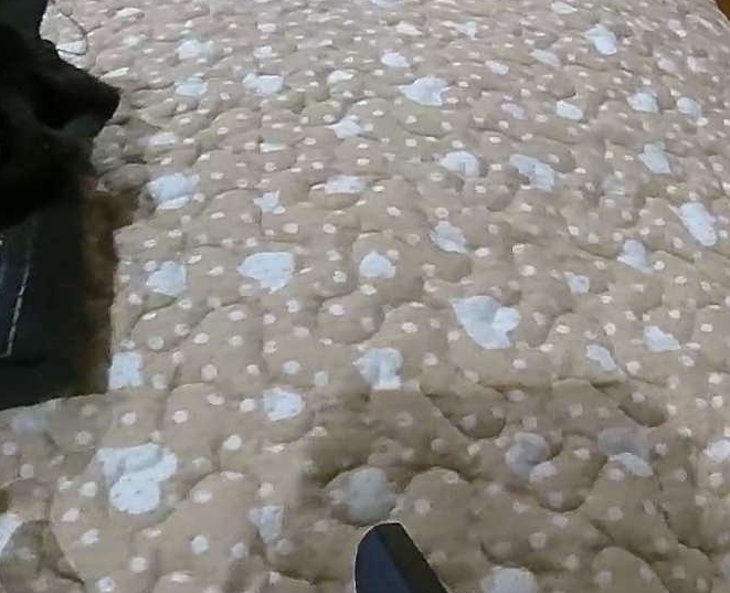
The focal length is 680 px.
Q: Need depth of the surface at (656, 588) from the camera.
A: From the lens, the surface at (656, 588) is about 12.5 cm away.
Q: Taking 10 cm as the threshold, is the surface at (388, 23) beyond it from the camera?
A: Yes
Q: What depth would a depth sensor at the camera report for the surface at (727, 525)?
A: From where the picture was taken, the surface at (727, 525) is about 13.6 cm away.
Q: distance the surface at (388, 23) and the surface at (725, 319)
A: Between the surface at (388, 23) and the surface at (725, 319), the distance is 17.5 cm.
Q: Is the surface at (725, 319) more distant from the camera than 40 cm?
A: No
